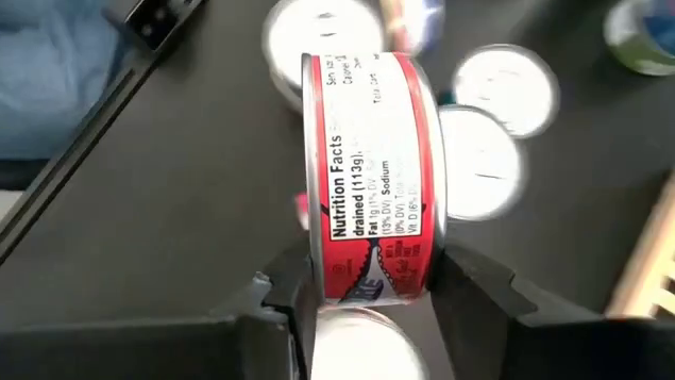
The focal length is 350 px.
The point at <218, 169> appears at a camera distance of 0.310 meters.
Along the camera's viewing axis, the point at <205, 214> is 0.303 meters out.
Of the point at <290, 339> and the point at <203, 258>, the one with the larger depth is the point at <203, 258>.
